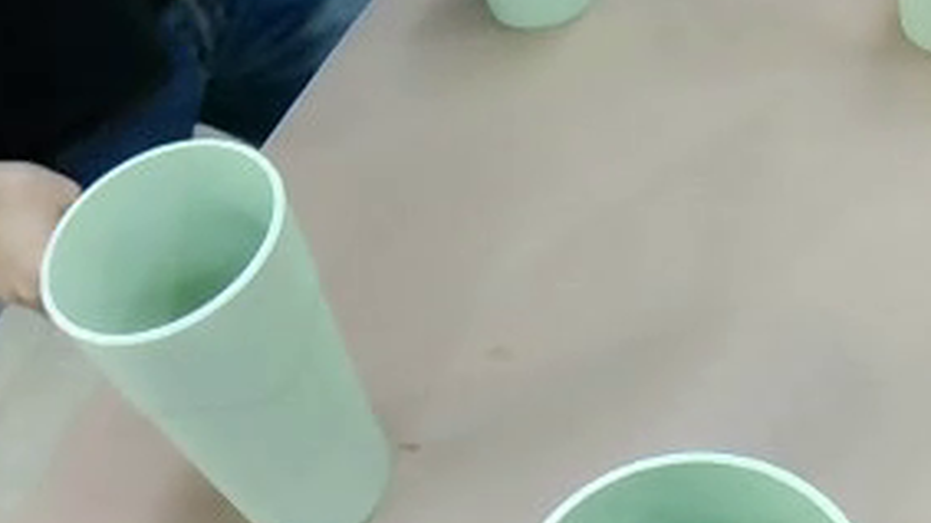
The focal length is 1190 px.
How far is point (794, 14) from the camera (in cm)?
63.7
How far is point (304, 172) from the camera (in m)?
0.633
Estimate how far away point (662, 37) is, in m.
0.646
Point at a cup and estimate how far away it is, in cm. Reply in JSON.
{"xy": [248, 314], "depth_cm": 36.7}
